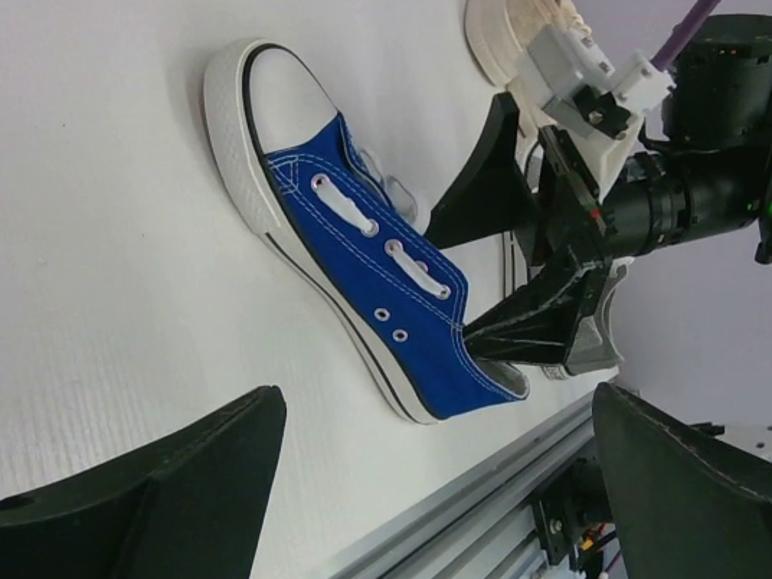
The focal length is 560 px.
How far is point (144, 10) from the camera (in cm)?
26.7
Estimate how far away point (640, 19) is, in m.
0.78
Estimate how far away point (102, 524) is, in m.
0.07
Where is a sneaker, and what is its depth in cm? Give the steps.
Position in the image: (355, 268)
Endpoints: (212, 59), (476, 410)
Size in pixels = sqrt((476 - 212)^2 + (410 - 59)^2) = 439 px
Physical size ≈ 24.1 cm
Depth = focal length * physical size / size in pixels = 560 * 24.1 / 439 = 30.7 cm
